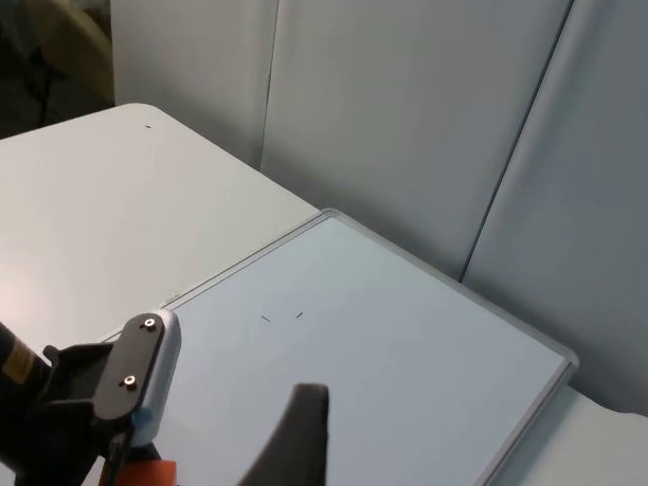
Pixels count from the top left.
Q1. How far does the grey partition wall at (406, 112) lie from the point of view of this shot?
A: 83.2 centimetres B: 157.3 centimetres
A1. A: 83.2 centimetres

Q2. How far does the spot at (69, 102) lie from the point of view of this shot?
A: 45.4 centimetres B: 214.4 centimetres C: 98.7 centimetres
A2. B: 214.4 centimetres

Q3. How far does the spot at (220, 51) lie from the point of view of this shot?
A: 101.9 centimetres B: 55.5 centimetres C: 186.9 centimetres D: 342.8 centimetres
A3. A: 101.9 centimetres

